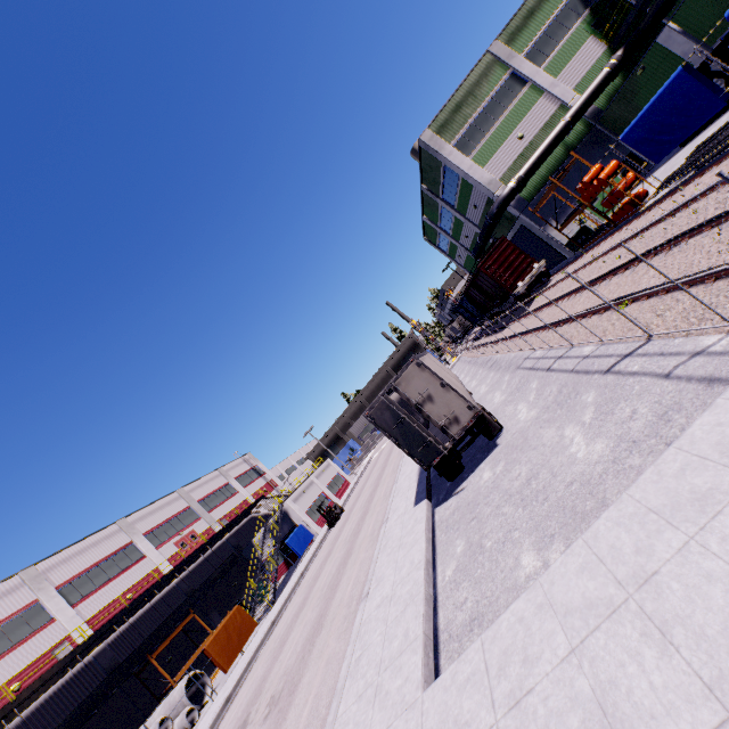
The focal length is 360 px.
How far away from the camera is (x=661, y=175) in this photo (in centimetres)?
2058

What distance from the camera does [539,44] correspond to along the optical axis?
27.5m

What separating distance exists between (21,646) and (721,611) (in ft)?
113

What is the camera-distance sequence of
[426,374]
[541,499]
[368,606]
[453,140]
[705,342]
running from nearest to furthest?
[705,342] → [541,499] → [368,606] → [426,374] → [453,140]

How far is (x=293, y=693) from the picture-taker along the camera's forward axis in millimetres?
10711

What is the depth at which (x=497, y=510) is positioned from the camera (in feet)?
28.2

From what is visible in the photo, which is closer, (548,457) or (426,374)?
(548,457)

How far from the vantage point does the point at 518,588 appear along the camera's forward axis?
596 cm

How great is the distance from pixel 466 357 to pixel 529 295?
17.1m

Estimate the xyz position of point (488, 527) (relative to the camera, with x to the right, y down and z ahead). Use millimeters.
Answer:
(2840, 3756, 8375)

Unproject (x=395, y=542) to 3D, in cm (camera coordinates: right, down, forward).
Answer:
(103, 584, 1194)

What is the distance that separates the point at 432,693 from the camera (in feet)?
16.8

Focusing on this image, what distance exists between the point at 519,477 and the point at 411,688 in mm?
4992

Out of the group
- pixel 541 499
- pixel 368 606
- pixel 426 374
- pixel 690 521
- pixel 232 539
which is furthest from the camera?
pixel 232 539

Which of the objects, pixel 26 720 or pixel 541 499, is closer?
pixel 541 499

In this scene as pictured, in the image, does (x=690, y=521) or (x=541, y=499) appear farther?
(x=541, y=499)

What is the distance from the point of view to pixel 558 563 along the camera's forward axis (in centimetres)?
486

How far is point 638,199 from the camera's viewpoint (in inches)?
740

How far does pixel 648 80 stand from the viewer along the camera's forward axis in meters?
21.8

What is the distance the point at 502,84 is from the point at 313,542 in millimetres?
42325

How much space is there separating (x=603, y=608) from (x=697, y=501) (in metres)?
1.49

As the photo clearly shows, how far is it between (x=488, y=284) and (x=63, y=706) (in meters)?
39.8

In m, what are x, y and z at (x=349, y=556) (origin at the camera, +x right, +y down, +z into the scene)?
(-0.76, 9.52, 18.08)
